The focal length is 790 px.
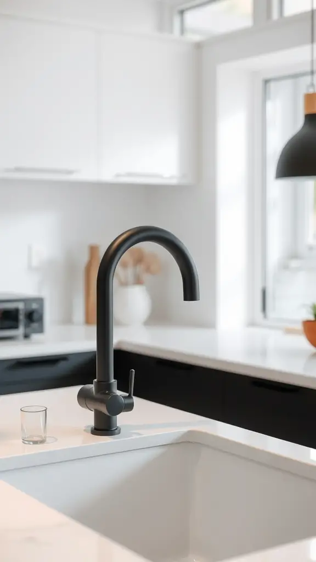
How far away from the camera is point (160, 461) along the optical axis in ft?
5.04

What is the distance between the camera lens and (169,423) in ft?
5.38

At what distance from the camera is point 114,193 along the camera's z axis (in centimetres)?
409

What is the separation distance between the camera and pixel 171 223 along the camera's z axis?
4035 mm

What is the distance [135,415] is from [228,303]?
215cm

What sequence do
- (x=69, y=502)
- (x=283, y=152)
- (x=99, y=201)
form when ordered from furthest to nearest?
(x=99, y=201)
(x=283, y=152)
(x=69, y=502)

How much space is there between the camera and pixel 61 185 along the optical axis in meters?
3.92

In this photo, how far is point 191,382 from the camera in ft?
9.73

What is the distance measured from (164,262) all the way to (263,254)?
53 cm

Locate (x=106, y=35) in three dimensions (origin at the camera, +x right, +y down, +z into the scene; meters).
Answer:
(-0.23, -1.09, 3.50)

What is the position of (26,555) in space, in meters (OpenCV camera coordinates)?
(-0.16, 0.33, 0.96)

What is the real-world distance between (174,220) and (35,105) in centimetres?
100

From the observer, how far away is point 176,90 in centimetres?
374

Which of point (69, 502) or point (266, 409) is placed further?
point (266, 409)

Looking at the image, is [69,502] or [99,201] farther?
[99,201]

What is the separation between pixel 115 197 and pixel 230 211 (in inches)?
25.3

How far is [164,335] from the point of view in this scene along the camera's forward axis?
3471 mm

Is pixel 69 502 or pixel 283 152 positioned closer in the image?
pixel 69 502

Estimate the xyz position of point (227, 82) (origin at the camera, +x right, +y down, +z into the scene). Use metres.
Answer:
(0.33, -0.96, 3.78)

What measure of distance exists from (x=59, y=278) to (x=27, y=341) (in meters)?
0.76

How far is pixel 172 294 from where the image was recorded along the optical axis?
409cm

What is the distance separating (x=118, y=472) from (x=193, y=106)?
8.62 ft

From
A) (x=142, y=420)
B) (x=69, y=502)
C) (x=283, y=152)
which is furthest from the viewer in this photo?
(x=283, y=152)
